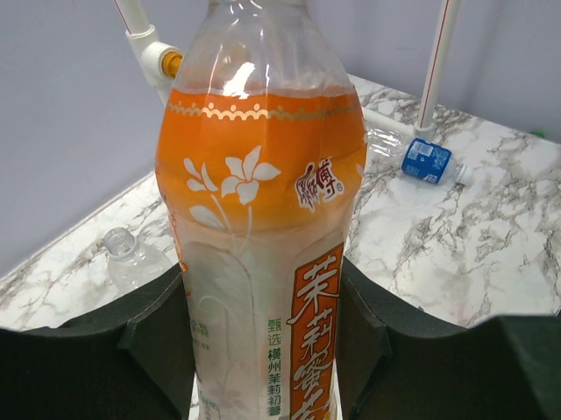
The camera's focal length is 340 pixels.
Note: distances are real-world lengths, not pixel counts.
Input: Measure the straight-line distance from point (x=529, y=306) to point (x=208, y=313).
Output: I get 51.9 cm.
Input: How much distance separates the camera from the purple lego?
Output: I can't tell, because I don't see any purple lego.
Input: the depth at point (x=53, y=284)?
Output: Depth: 57.6 cm.
